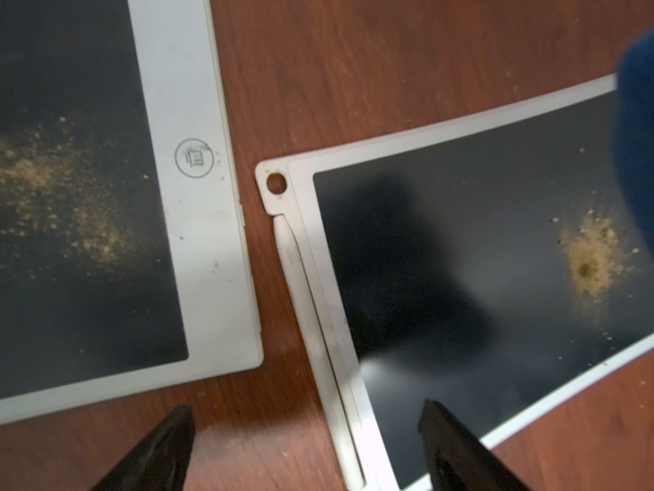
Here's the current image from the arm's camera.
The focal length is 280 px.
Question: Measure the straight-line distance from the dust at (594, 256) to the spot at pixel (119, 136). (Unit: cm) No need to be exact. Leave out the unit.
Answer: 24

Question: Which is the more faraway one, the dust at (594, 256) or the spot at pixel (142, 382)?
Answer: dust at (594, 256)

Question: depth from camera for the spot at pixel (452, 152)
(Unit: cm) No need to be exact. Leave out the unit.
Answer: 14

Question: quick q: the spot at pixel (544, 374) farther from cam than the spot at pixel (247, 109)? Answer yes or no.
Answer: yes

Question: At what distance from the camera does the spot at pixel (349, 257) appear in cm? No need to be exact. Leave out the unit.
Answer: 12

